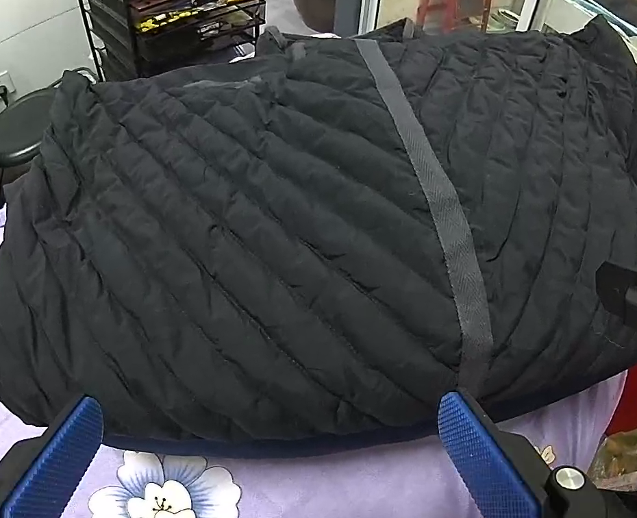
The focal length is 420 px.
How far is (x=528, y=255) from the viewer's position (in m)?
0.194

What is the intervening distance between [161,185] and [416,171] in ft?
0.455

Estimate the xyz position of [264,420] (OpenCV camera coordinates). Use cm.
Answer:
(-2.5, 7.7, 19.0)

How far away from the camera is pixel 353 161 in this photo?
0.712 ft

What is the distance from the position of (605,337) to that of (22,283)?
1.059 feet

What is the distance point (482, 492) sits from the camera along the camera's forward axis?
87mm

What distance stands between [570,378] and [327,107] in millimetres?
214

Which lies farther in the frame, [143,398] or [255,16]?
[255,16]

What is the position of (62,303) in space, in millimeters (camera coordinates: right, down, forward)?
(-129, 22, 184)

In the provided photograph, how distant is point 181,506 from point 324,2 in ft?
7.022

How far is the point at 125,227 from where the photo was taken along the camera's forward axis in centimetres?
20.8

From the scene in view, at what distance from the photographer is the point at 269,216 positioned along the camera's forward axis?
213 millimetres

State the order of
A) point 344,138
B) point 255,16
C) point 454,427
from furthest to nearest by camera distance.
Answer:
point 255,16
point 344,138
point 454,427

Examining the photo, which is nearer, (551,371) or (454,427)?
(454,427)

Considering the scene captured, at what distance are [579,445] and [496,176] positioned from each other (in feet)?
1.059

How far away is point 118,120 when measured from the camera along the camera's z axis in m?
0.252

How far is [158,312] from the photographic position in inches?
7.44

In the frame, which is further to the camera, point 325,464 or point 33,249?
point 325,464

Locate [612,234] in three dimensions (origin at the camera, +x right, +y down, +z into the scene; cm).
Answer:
(16.9, -1.5, 19.8)

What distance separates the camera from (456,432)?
105 mm

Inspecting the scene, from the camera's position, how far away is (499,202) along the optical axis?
201 mm

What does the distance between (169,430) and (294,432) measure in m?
0.064

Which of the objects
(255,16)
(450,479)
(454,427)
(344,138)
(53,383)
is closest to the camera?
(454,427)
